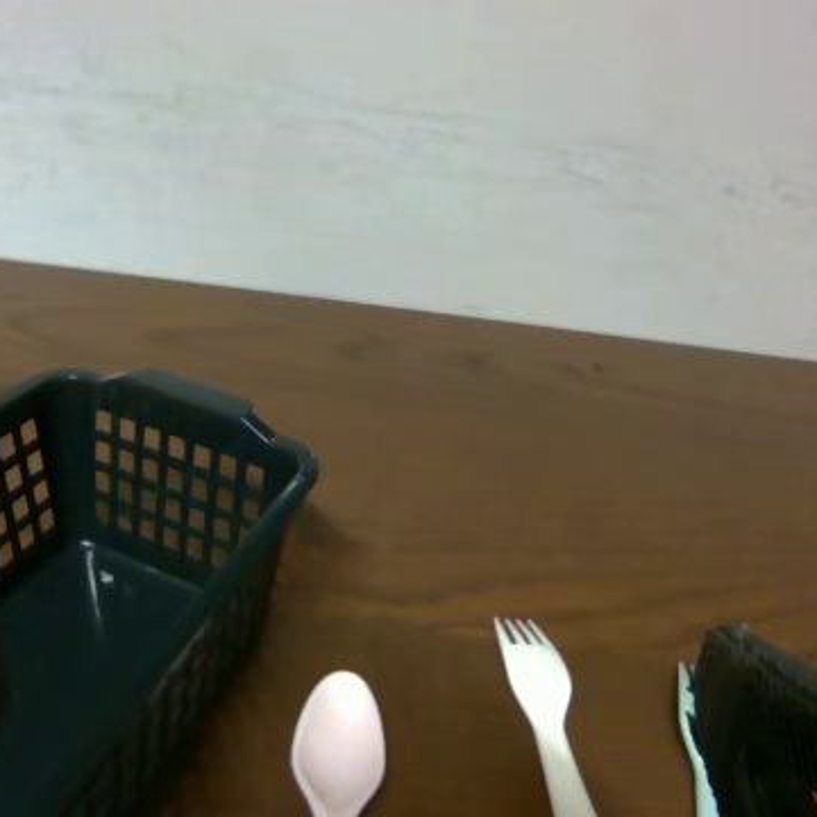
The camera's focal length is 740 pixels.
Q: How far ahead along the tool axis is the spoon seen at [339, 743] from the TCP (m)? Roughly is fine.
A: approximately 0.12 metres
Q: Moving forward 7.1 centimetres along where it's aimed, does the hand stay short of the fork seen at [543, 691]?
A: yes
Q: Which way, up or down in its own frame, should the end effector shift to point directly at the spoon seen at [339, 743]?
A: down
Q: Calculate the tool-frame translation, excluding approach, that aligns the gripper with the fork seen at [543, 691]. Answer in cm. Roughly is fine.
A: 8 centimetres to the right and 16 centimetres down
